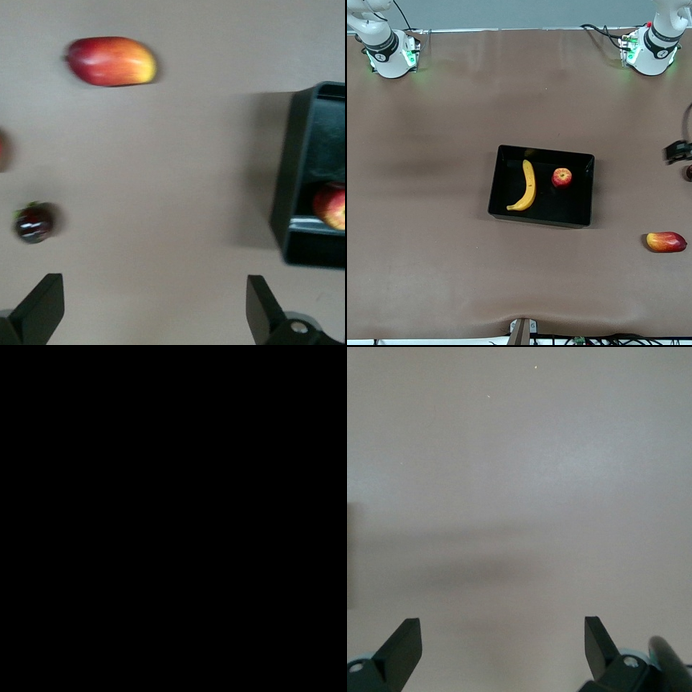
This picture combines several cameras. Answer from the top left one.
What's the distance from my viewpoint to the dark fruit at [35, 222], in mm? 474
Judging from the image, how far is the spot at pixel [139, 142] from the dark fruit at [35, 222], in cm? 20.1
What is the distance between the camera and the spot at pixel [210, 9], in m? 0.438
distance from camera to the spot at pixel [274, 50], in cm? 44.9
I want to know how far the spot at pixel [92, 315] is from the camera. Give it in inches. 22.3
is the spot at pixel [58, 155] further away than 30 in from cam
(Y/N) N
